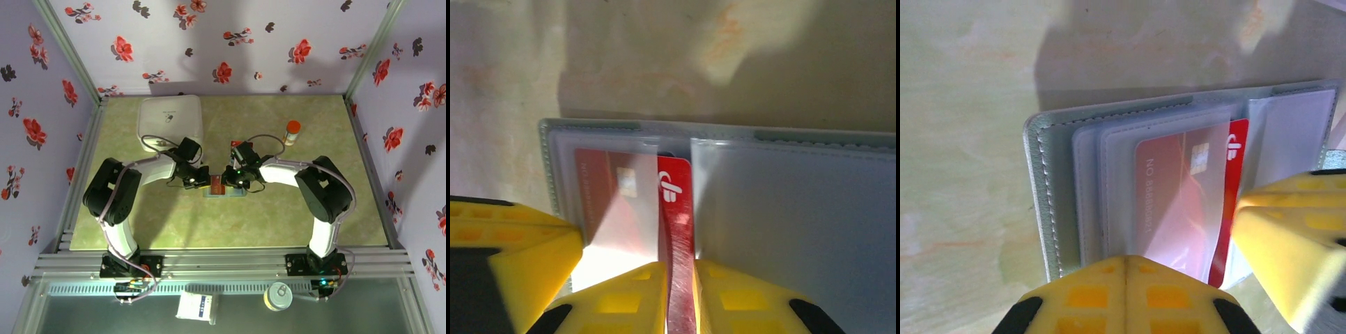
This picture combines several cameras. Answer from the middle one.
[INFO] wrist-cam vertical offset from the gripper axis to the red card seen at column 674, row 202: Up by 0.9 in
[INFO] fingers to the red card seen at column 674, row 202 forward along the gripper's pointing direction: 0.4 in
